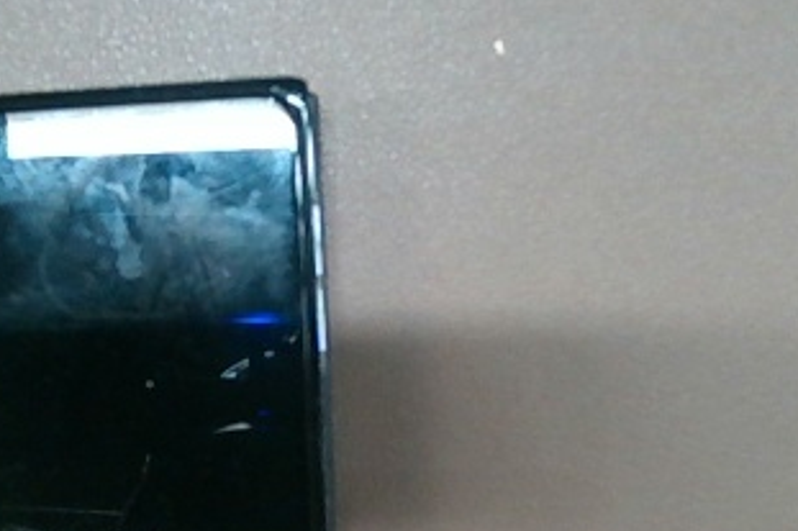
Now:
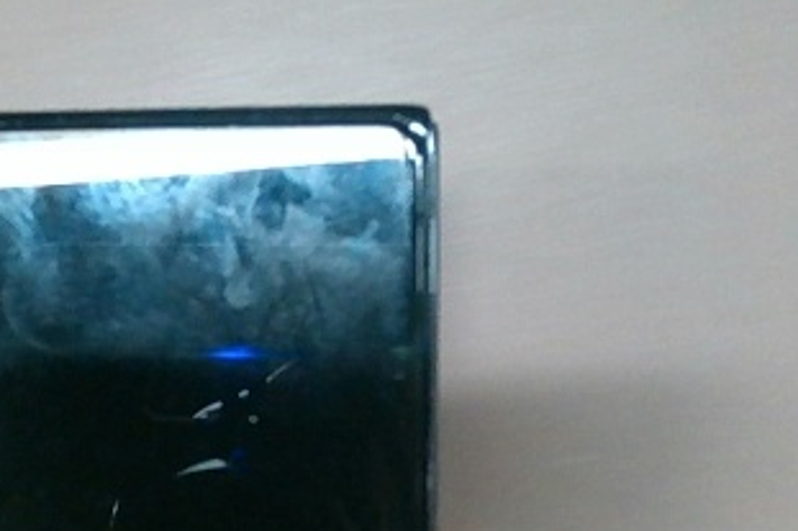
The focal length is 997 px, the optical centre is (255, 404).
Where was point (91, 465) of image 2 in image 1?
moved
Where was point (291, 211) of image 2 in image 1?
moved
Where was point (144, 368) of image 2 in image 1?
moved
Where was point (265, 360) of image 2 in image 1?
moved
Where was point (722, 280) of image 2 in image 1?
out of view
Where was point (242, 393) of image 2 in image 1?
moved
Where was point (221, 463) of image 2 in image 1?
moved
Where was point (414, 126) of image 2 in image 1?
moved
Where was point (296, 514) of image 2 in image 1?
moved
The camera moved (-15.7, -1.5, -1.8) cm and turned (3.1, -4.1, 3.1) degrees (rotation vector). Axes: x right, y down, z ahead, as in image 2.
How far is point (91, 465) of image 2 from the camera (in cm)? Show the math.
In image 1: it moved, so can't triangulate
Depth ≈ 13.3 cm
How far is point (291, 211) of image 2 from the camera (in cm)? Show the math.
In image 1: it moved, so can't triangulate
Depth ≈ 12.9 cm
